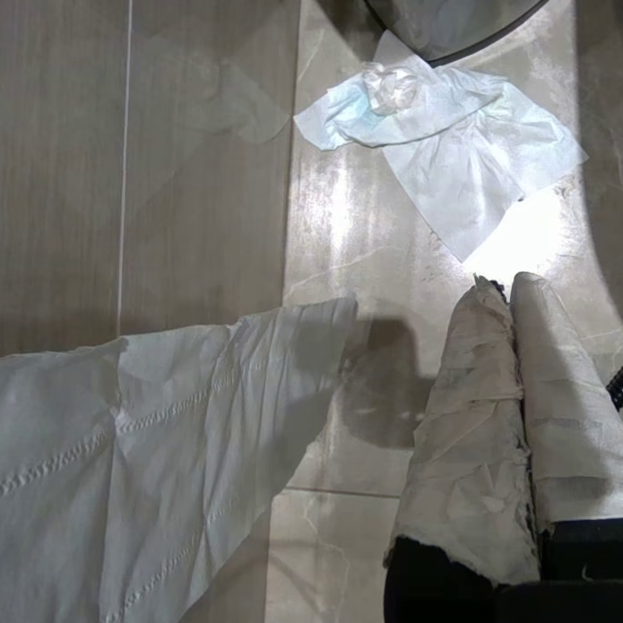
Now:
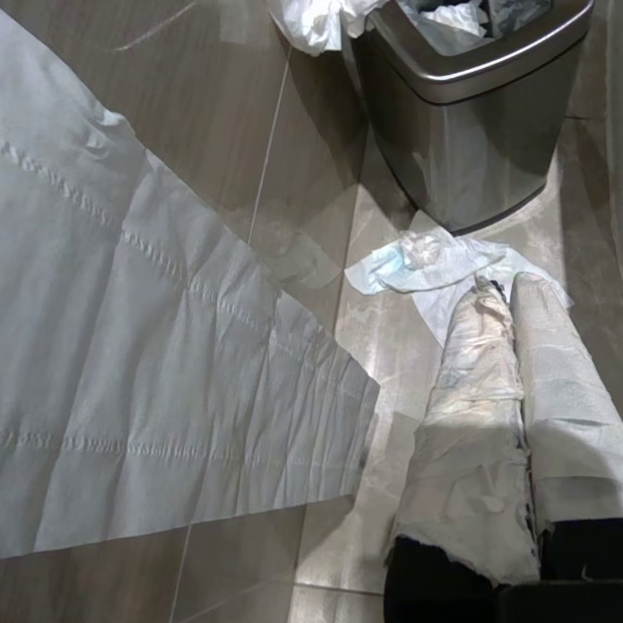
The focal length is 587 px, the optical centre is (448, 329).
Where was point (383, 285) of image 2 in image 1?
[345, 137]
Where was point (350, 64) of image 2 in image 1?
out of view
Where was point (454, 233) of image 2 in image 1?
[435, 62]
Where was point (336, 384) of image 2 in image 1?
[274, 360]
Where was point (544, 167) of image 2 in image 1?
out of view
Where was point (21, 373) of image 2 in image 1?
out of view
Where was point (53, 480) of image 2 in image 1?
out of view
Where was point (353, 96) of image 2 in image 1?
out of view
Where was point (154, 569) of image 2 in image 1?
hidden
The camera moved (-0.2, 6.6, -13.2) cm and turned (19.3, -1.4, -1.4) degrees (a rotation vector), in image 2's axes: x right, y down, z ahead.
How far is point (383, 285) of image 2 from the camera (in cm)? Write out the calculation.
Match in image 1: (345, 137)
Lens distortion: small
Corrected for the turn = (345, 137) rotated by (-19.3, 1.4, 1.4) degrees = (367, 339)
Parallax in y = 339 - 285 = 54 px
Pixels from centre = 339 - 329 = 10 px
Depth = (focal length × move down - pixels from centre × move ahead) / parallax = (587 × 6.6 - 10 × (-13.2)) / 54 = (3874.2 - (-132)) / 54 = 4006.2 / 54 = 74.2 cm
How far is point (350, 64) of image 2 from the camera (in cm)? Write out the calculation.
Match in image 1: out of view, so can't triangulate
Depth by eye ≈ 68.0 cm
